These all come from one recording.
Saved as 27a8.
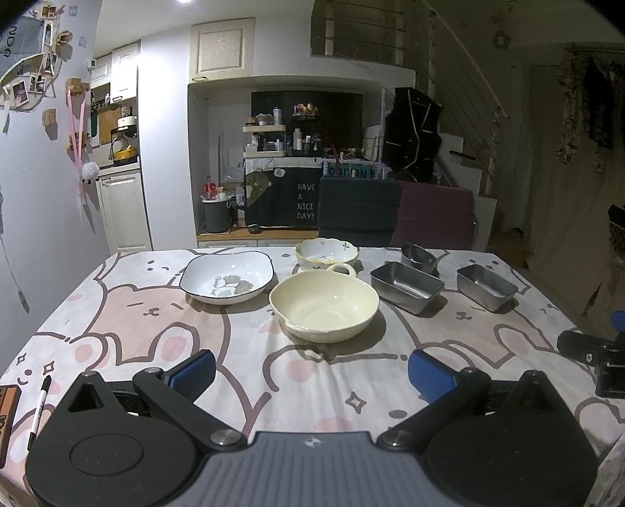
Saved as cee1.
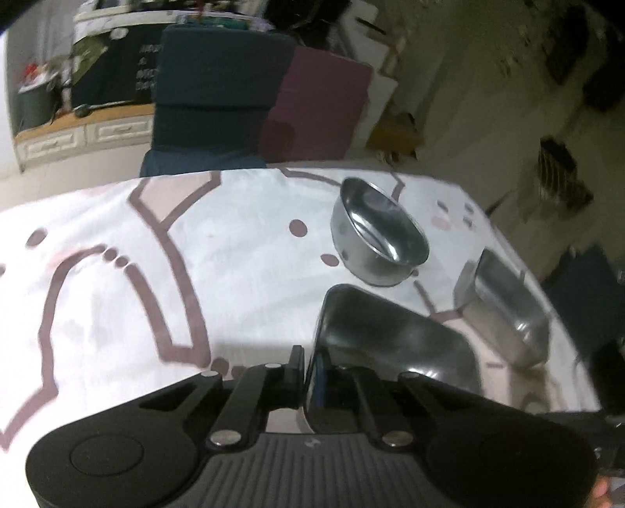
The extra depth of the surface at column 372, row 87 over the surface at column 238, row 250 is 148.8 cm.
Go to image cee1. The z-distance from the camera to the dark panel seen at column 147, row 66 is 105.6 cm.
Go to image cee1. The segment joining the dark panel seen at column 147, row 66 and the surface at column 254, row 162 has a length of 106.9 cm.
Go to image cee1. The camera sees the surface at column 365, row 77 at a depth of 149.2 cm.
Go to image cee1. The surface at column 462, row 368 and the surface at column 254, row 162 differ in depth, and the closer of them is the surface at column 462, row 368.
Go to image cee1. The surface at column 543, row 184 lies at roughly 124.8 cm from the camera.
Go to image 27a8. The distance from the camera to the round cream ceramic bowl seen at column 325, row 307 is 53.9 cm.
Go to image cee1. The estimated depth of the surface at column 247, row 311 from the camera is 21.0 cm.
